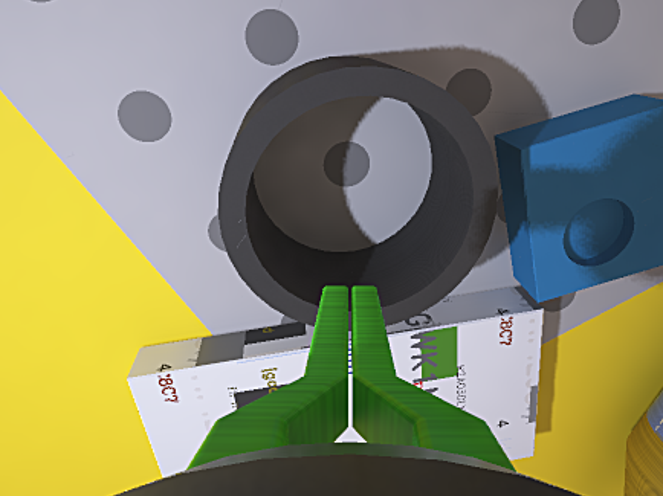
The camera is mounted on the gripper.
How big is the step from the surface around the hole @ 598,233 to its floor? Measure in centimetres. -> 0.7
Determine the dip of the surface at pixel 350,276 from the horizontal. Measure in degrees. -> 90
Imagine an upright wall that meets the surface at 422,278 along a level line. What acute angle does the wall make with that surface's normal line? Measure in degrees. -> 89
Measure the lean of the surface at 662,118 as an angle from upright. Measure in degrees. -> 90
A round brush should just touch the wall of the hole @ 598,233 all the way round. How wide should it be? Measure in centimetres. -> 3.1
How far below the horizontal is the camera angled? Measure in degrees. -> 63
